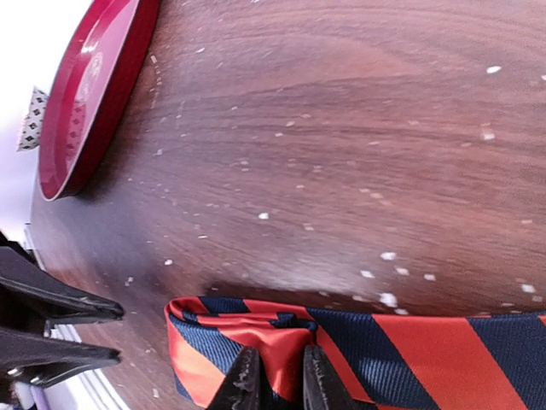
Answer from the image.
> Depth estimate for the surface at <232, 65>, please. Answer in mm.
144 mm
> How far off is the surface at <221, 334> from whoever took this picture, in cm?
9.5 cm
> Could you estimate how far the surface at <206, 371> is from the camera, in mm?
98 mm
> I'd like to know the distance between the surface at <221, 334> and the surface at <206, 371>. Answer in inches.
0.8 in
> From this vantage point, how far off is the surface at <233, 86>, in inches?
5.6 in
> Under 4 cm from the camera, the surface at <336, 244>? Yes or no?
No
